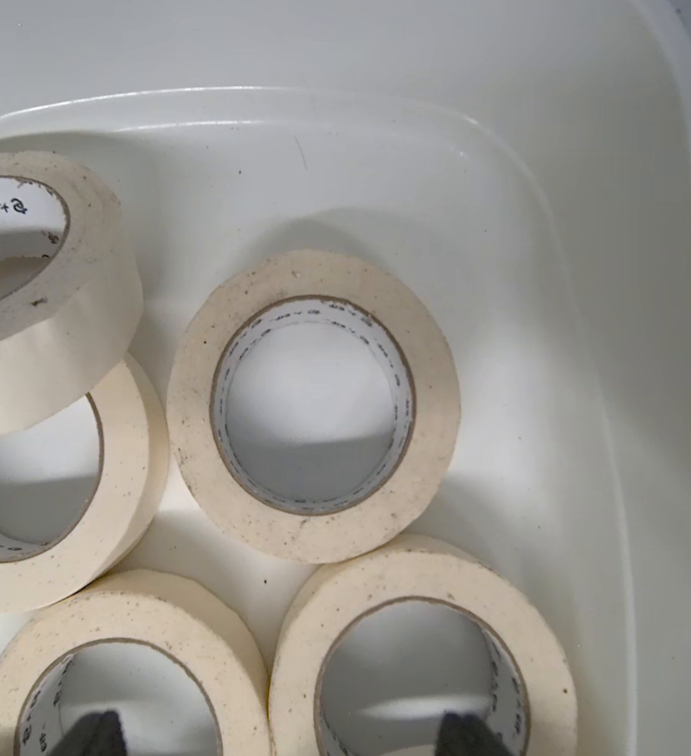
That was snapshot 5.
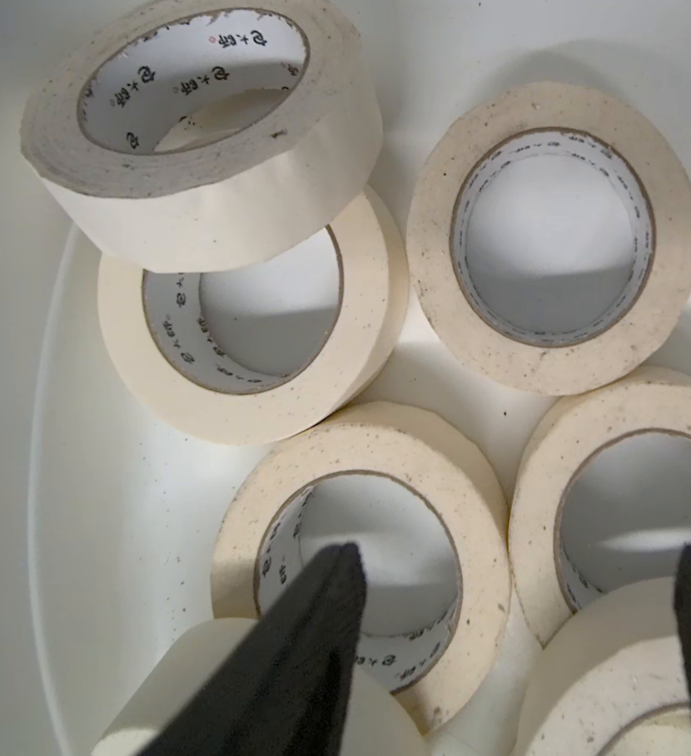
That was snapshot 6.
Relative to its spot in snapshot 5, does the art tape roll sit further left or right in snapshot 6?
right
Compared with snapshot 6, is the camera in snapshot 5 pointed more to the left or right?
right
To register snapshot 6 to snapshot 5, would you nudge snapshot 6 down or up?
down
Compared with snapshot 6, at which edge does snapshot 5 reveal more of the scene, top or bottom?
top
